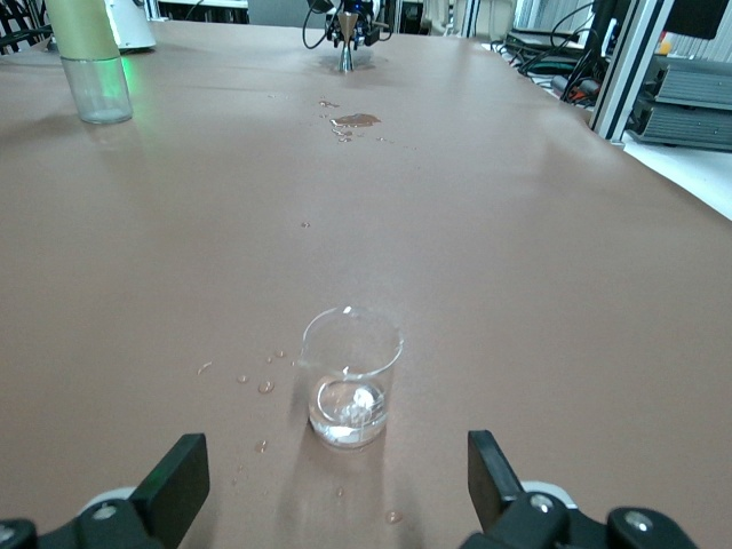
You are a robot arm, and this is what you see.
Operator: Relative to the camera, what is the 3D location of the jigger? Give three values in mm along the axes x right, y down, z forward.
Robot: (-45, -542, 929)
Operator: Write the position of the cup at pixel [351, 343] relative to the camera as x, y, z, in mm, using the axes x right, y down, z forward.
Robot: (-11, 46, 304)
